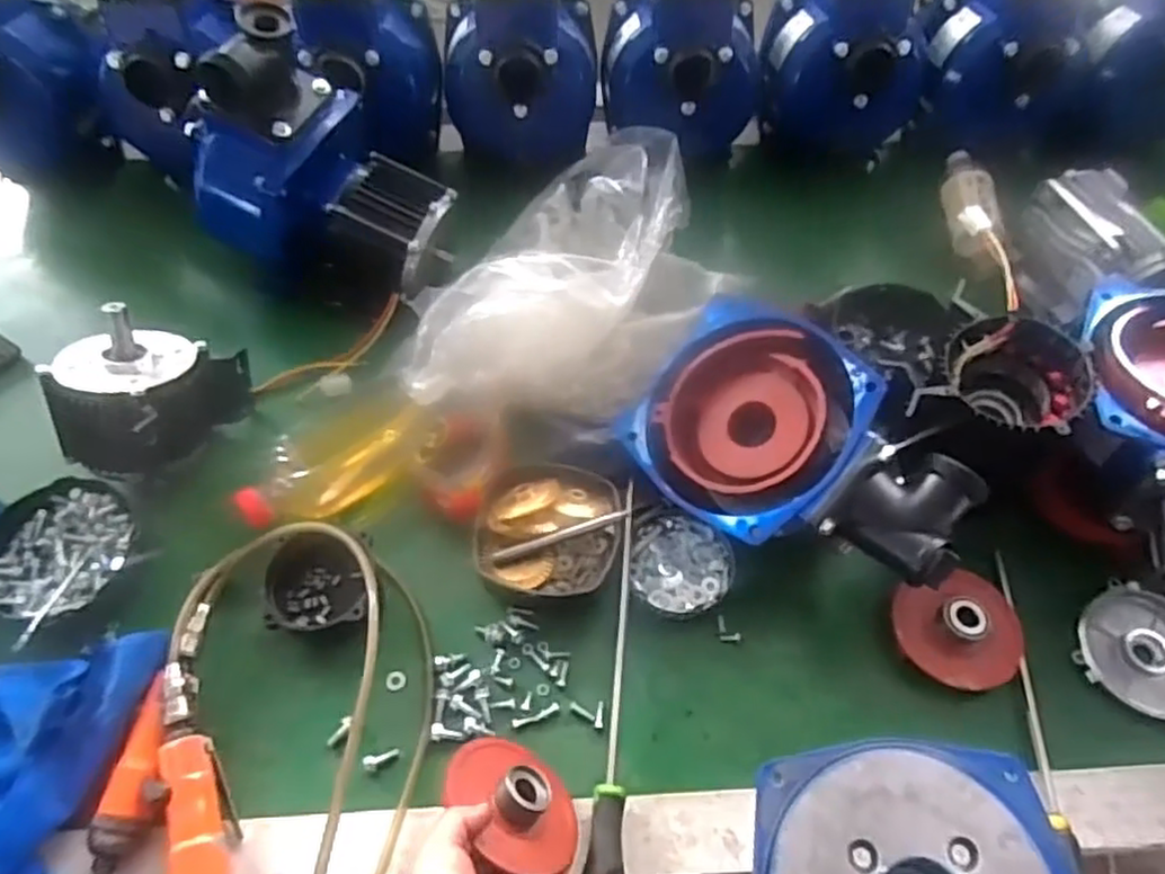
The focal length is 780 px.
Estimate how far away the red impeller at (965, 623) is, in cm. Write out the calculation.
Endpoints: (892, 630), (1022, 630)
True size ~ 11.9 cm
Size in pixels = 1022 - 892 = 130 px
Depth = focal length * true size / size in pixels = 780 * 11.9 / 130 = 71.4 cm
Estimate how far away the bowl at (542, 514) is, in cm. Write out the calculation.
Endpoints: (473, 534), (621, 534)
True size ~ 14.3 cm
Size in pixels = 621 - 473 = 148 px
Depth = focal length * true size / size in pixels = 780 * 14.3 / 148 = 75.4 cm
